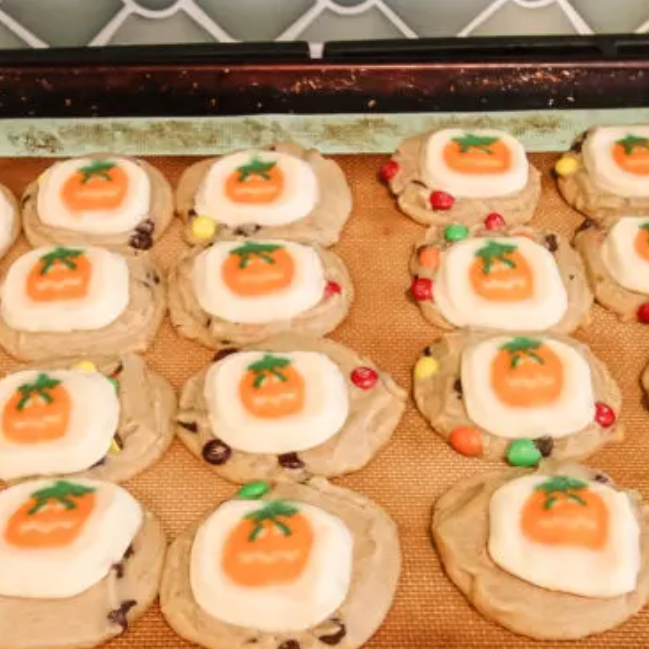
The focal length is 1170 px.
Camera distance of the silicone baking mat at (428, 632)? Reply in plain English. Looks like 14.0 inches.
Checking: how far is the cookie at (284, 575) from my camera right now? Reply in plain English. Looks like 13.8 inches.
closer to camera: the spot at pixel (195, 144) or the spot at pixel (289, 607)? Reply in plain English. That's the spot at pixel (289, 607).
